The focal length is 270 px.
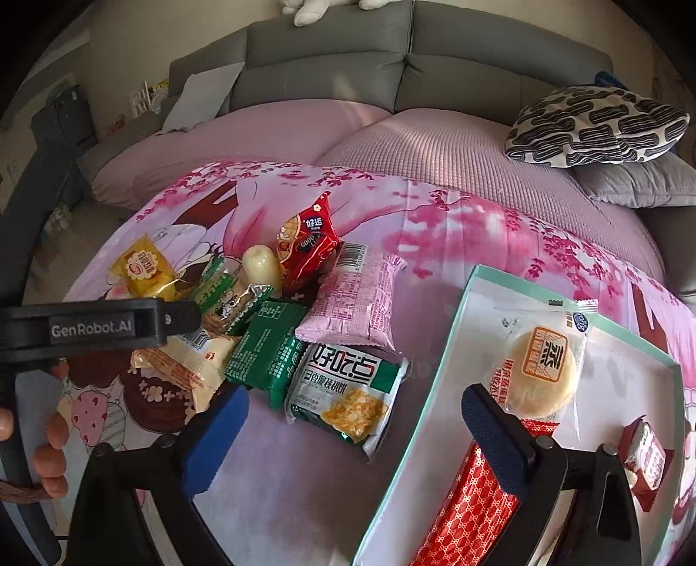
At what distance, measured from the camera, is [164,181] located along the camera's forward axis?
1.895ft

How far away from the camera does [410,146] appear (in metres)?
0.392

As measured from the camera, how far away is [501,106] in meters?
0.547

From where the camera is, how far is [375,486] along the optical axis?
5.30 inches

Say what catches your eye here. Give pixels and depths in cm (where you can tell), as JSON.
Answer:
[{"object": "small red-and-white sachet", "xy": [648, 456]}, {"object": "red bag", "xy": [304, 248], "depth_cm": 19.0}, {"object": "red patterned pack", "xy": [470, 513], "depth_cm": 10.5}, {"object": "pink pack", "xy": [352, 300], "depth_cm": 16.7}, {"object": "green-and-white walnut-crisp bag", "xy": [343, 392], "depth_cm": 14.9}, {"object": "grey sofa", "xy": [391, 57]}]

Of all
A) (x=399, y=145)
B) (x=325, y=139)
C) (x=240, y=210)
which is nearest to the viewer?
(x=240, y=210)

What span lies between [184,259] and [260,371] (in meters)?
0.184

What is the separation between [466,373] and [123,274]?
0.317 m

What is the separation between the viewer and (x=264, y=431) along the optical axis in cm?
15.8

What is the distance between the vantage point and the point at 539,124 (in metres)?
0.311

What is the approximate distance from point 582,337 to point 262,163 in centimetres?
48.3

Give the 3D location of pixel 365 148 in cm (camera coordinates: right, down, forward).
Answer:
(2.2, -28.1, 41.3)

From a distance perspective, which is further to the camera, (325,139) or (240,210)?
(325,139)

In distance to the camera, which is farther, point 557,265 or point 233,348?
point 557,265

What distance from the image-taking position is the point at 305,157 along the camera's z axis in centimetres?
46.5

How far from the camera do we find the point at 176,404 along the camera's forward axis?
0.547ft

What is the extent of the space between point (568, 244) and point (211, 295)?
39.2cm

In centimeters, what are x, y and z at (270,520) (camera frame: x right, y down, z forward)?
(-5.1, 13.2, 12.2)
